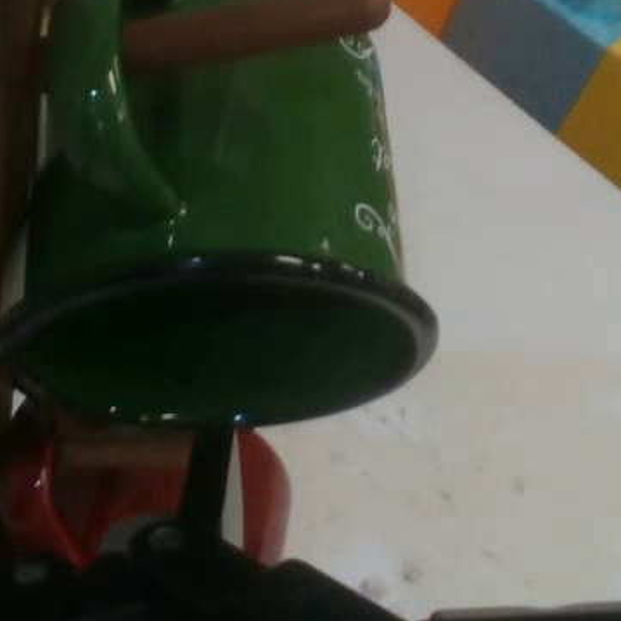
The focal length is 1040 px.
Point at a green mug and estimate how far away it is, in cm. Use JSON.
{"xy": [215, 249], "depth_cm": 18.1}
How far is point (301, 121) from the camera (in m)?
0.205
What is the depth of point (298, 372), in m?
0.240
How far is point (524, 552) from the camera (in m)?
0.451
